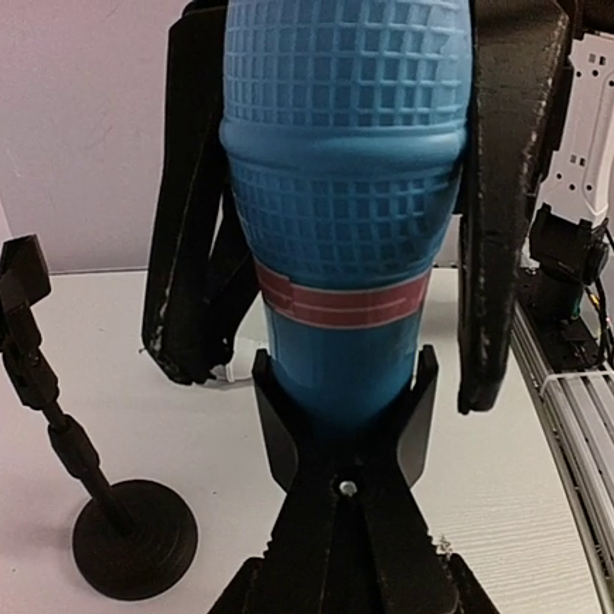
Prompt: how much do i slide the jaws over and up or down so they're lined up on the microphone located at column 348, row 91
Report lengths in cm. Return JSON. Use signs: + is left and down.
Response: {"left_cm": 0.0, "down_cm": -9.1}

Prompt: How far must I push the gripper forward so the fingertips line up with the microphone located at column 348, row 91 in cm? Return JSON.
Response: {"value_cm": 0.9}

